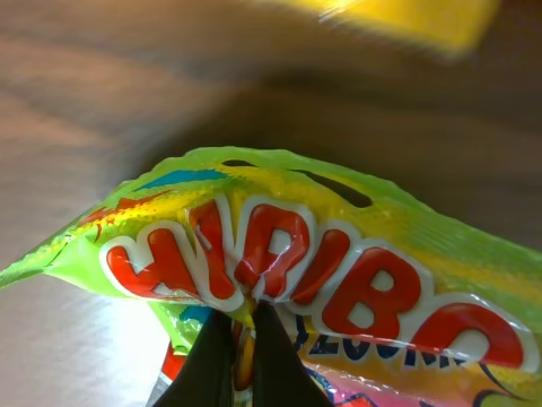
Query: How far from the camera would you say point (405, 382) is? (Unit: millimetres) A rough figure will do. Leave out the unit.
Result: 86
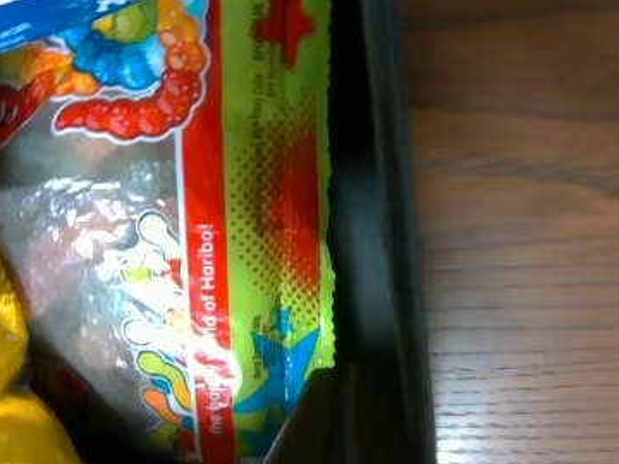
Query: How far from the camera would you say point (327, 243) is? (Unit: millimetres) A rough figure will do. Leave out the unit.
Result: 112
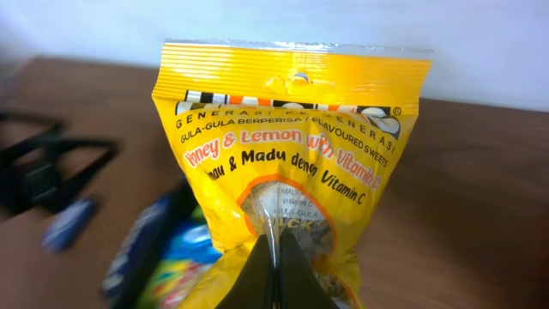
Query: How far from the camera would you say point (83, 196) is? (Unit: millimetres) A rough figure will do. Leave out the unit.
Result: 457
